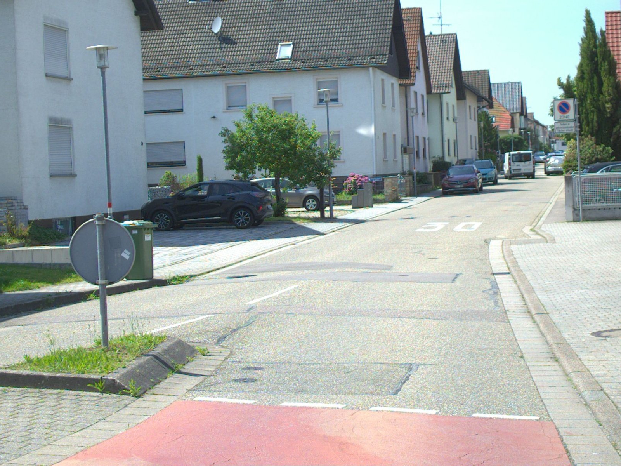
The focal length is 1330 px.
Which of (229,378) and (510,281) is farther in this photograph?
(510,281)

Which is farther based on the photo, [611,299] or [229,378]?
[611,299]

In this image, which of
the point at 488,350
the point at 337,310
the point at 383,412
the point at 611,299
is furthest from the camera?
the point at 611,299

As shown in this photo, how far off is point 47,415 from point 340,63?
58.8 meters

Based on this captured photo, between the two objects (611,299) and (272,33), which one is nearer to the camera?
(611,299)

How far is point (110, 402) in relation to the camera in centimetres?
1020

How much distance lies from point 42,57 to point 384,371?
26.3 m

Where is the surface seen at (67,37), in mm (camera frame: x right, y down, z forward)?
(-7026, -5631, 38334)

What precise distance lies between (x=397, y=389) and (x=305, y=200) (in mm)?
43059

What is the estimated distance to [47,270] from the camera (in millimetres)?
26204

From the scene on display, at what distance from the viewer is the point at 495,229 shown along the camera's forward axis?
37019mm

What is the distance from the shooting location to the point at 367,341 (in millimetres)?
14105

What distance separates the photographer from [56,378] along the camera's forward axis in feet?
34.8

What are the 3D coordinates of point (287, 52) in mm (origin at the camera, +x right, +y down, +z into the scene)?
(-1211, -9336, 69097)

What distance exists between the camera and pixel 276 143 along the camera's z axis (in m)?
44.6

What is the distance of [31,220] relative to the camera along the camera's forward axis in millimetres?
34861

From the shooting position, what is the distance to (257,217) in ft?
134

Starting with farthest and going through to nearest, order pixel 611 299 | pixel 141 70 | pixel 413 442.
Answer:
1. pixel 141 70
2. pixel 611 299
3. pixel 413 442

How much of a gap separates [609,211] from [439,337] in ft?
80.8

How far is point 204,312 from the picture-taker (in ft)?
57.2

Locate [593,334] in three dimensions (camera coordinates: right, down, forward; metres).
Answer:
(3.07, 1.09, 14.49)

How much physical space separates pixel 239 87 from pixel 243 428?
6067cm

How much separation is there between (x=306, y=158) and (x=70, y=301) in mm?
24357
